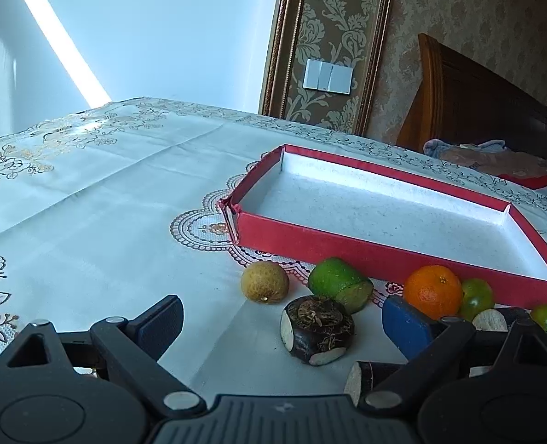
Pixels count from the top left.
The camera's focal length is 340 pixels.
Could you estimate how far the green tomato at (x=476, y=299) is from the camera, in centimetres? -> 21.1 cm.
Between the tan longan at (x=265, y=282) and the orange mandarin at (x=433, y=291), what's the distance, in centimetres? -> 11.0 cm.
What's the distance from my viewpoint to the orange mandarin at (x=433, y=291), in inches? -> 8.2 in.
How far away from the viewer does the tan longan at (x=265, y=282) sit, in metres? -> 0.204 m.
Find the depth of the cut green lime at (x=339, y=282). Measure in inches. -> 8.1 in.
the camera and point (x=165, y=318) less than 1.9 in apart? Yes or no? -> No.
